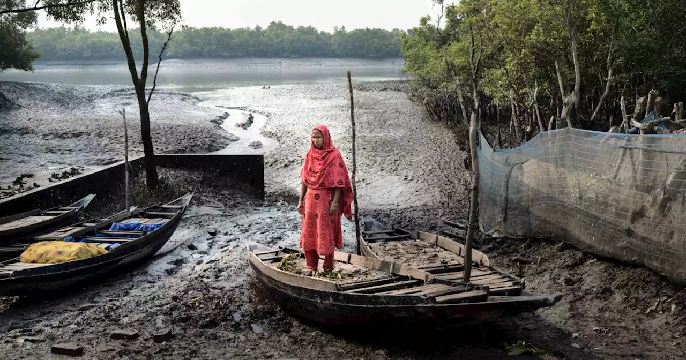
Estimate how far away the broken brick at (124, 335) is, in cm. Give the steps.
Edge pixels: (110, 334), (138, 335)
True size: about 33.3 cm
Size in the image = sqrt((138 - 110)^2 + (335 - 334)^2) = 28 px
Focal length: about 610 px
Depth = focal length * true size / size in the image = 610 * 33.3 / 28 = 725.5 cm
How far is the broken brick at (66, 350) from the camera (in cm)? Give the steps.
Edge pixels: (51, 347), (83, 351)
True size: about 36.2 cm
Size in the image = sqrt((83 - 51)^2 + (351 - 347)^2) = 32 px
Depth = focal length * true size / size in the image = 610 * 36.2 / 32 = 690.1 cm
